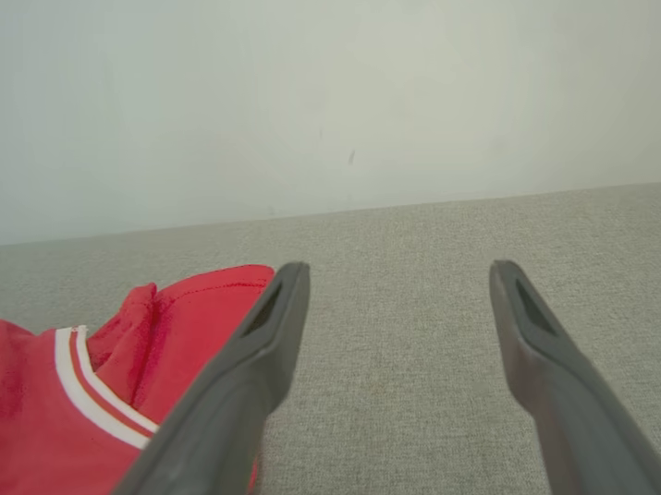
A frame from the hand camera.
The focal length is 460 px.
Which one is more distant from the lens: point (69, 162) or point (526, 467)? point (69, 162)
Which one is more distant from the lens: point (38, 410) or point (400, 296)? point (400, 296)
Which one is more distant from the lens: point (451, 336) or point (287, 42)? point (287, 42)
Camera distance of point (543, 126), in mm? Number only. 476
how far is point (451, 336) from point (543, 126) in real life
Report lengths in mm. Number only. 344
